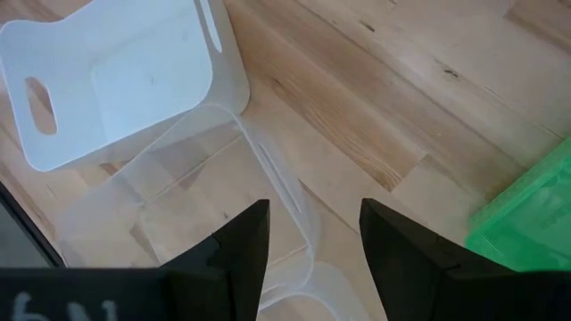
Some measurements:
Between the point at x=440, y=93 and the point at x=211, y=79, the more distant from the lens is the point at x=440, y=93.
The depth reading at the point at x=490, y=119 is 22 centimetres.
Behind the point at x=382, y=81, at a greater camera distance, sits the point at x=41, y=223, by 12 centimetres.
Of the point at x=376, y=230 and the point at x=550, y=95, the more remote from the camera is the point at x=550, y=95.
